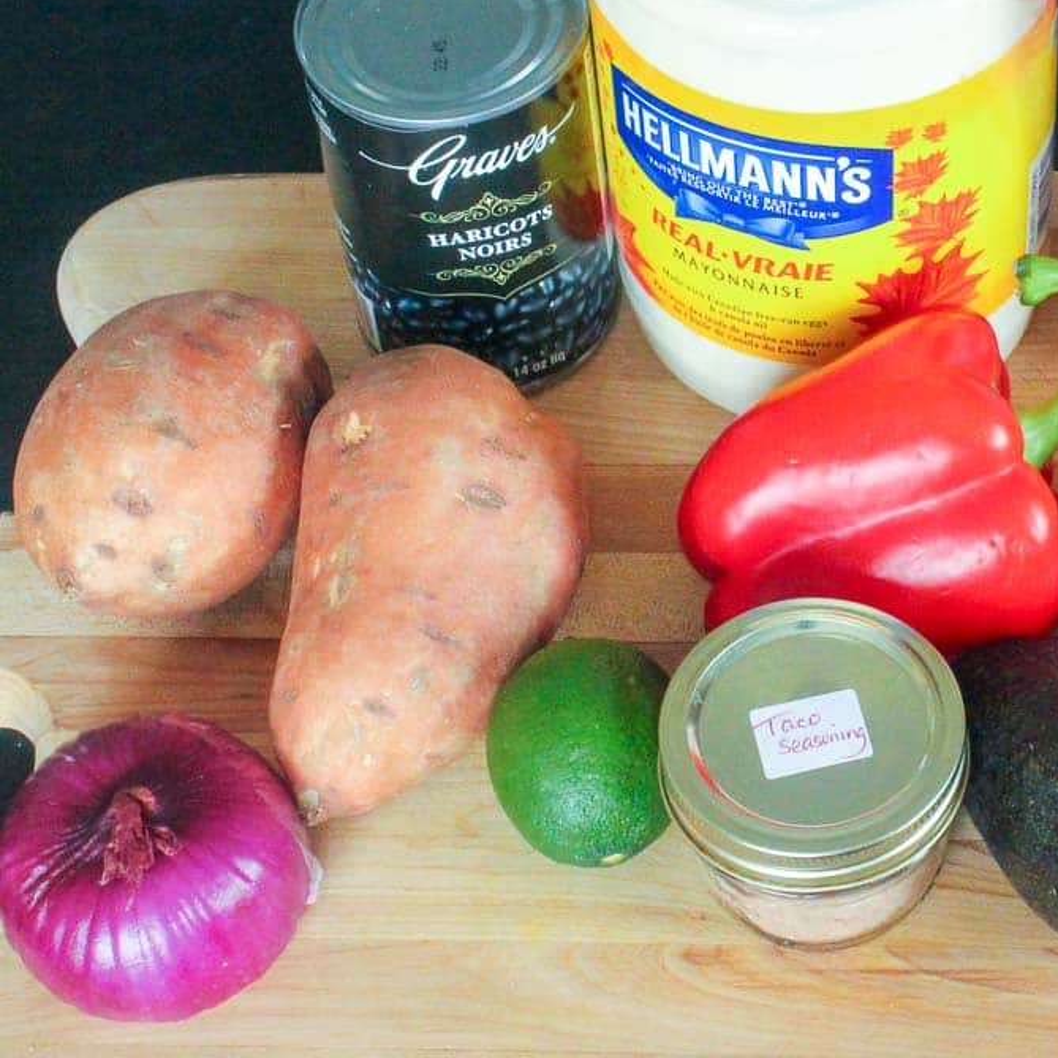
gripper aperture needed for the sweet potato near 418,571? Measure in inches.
roughly 2.8 inches

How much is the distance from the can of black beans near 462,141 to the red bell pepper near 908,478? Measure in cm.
roughly 14.6 centimeters

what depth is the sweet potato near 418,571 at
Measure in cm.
roughly 85.9 centimeters

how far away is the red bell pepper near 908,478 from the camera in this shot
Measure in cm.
roughly 88.4 centimeters

